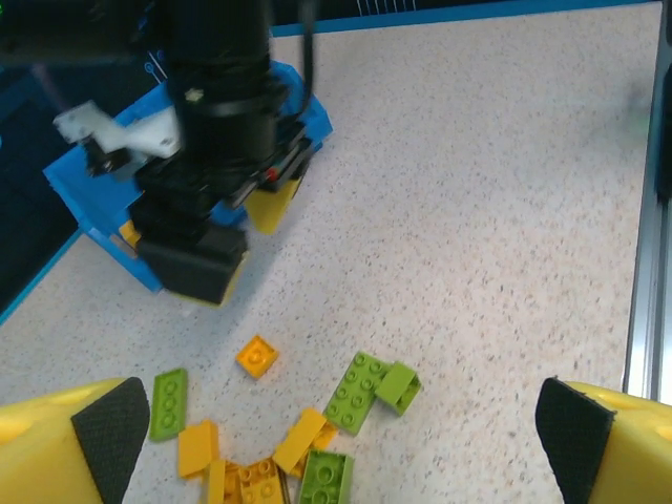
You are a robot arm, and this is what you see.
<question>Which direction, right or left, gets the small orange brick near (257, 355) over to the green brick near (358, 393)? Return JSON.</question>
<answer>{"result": "right"}</answer>
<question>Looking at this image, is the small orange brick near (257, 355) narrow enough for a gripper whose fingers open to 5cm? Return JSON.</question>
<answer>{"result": true}</answer>
